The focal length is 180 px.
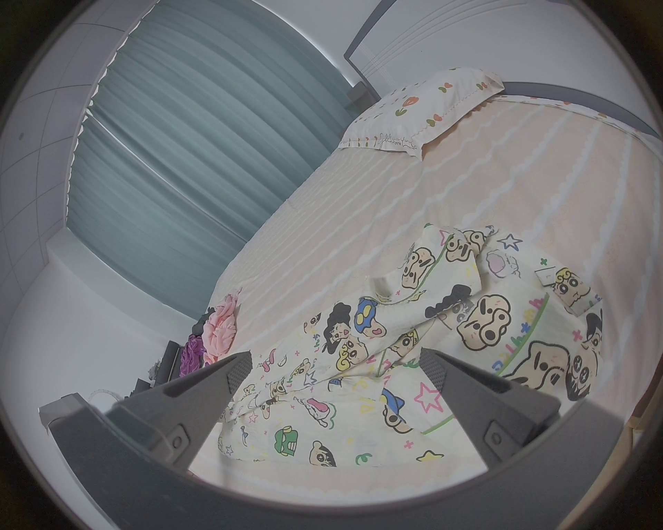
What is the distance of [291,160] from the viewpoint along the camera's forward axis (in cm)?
133.9

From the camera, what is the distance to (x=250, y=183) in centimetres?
137.8

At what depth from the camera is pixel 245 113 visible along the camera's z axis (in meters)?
1.027

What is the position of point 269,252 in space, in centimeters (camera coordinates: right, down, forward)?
(-26.7, -5.8, 75.3)

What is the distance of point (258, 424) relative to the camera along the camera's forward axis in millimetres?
224

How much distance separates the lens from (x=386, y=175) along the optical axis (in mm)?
410

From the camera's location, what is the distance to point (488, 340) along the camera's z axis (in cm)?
10.0

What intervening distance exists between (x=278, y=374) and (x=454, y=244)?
0.315m

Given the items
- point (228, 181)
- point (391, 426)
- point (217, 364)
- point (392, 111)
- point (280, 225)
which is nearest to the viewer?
point (217, 364)

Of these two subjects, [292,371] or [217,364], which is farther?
[292,371]

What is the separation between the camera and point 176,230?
144.0 centimetres

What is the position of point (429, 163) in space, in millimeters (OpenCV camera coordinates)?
(205, -213, 315)

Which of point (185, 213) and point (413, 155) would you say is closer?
point (413, 155)

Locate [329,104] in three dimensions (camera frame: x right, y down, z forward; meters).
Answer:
(-0.016, -1.278, 1.121)

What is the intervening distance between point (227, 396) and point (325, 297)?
25.7cm

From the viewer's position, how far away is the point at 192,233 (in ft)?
4.928

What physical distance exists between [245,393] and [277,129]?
5.265 ft

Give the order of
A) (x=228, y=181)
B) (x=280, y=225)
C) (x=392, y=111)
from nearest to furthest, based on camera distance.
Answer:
(x=392, y=111) < (x=280, y=225) < (x=228, y=181)

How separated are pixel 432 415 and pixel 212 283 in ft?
7.736

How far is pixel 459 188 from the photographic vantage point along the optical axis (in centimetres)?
23.2

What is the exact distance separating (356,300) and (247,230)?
1660 mm

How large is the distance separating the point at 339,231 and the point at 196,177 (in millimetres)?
1585

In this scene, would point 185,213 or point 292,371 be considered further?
point 185,213
